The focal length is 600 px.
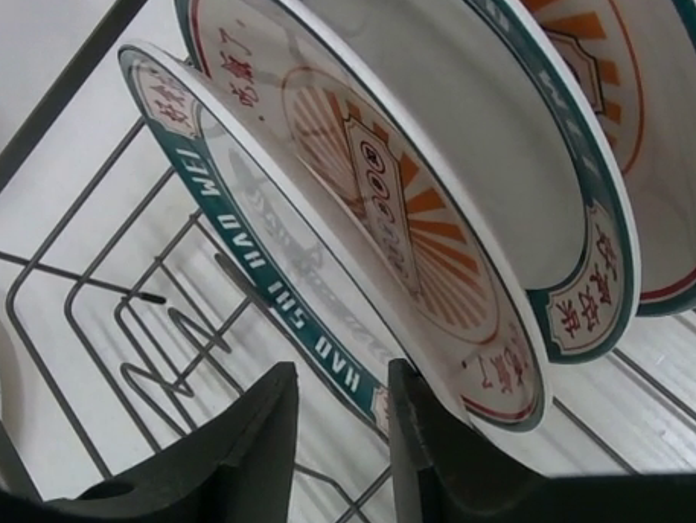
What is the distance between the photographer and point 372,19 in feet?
0.58

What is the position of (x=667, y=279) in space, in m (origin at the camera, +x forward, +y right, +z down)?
(0.159, 0.086, 0.005)

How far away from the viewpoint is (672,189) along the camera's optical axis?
14.1 centimetres

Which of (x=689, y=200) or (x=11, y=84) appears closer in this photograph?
(x=689, y=200)

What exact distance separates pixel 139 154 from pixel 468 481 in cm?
36.0

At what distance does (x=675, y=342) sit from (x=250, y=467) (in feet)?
0.69

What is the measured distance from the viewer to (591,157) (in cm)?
13.1

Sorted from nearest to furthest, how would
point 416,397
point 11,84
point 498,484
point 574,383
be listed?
point 498,484 → point 416,397 → point 574,383 → point 11,84

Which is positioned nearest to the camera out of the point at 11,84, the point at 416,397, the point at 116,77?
the point at 416,397

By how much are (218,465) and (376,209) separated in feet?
0.41

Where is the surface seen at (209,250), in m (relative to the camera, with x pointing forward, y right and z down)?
(0.345, -0.078, -0.006)

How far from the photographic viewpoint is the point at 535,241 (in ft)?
0.58

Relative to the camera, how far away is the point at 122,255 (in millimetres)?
373

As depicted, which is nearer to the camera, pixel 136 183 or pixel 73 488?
pixel 73 488

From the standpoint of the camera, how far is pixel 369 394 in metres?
0.27

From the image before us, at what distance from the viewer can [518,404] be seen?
0.18m

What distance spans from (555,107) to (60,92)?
0.22 meters

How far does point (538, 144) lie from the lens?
15.1 cm

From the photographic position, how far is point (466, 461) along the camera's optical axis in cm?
8.2

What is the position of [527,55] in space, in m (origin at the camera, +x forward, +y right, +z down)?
(0.129, 0.038, -0.044)

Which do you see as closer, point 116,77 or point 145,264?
point 145,264

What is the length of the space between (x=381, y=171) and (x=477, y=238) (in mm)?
57

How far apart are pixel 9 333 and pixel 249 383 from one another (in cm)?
19.2
